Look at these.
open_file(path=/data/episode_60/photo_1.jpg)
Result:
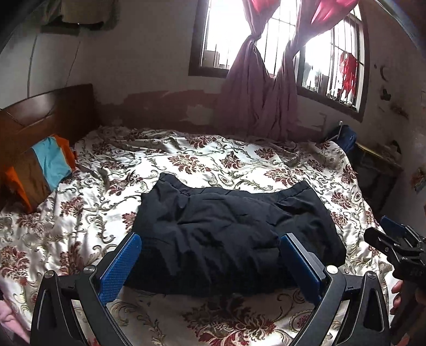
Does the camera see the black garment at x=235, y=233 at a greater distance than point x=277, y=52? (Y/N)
N
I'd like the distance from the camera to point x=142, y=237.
27.1 cm
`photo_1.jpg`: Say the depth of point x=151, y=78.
108.4 cm
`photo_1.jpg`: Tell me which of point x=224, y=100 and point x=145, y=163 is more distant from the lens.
point x=224, y=100
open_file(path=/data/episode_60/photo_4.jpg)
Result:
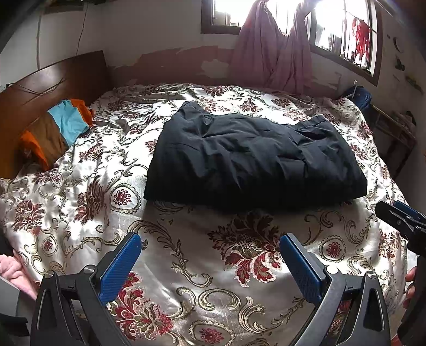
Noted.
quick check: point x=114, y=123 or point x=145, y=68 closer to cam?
point x=114, y=123
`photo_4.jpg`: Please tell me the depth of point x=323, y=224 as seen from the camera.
28.7 cm
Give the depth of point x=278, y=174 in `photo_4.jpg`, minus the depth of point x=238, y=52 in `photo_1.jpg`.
-70.9 cm
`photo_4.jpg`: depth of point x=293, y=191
29.1 cm
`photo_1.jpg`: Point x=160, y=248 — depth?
26.4 cm
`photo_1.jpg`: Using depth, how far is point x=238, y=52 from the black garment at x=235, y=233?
124.6 cm
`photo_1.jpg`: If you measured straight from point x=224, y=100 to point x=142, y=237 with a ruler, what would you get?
113.6 cm
